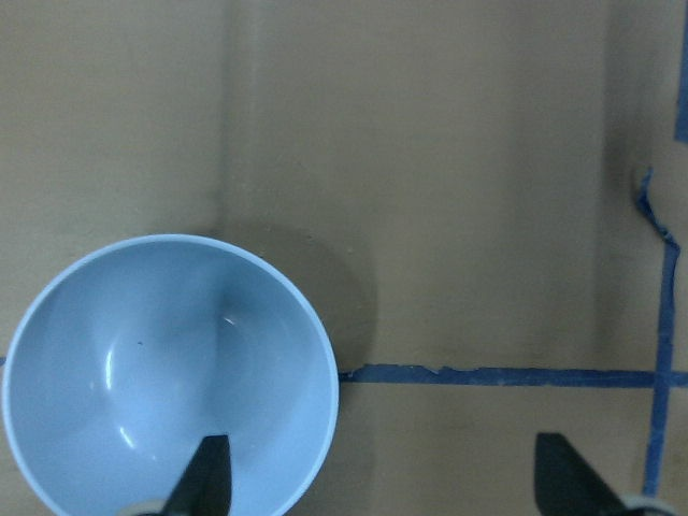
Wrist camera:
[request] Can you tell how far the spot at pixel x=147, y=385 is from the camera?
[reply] approx. 25.7 centimetres
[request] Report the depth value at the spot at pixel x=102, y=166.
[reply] approx. 25.3 centimetres
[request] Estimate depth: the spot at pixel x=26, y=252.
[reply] approx. 25.3 centimetres
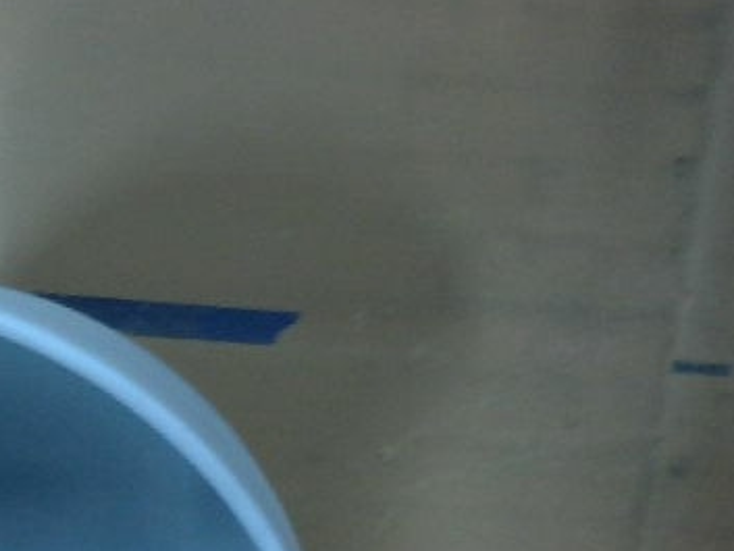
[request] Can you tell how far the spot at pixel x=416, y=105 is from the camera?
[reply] approx. 26.4 centimetres
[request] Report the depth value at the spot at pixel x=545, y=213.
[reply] approx. 27.1 centimetres
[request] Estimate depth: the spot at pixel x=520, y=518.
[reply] approx. 28.0 centimetres
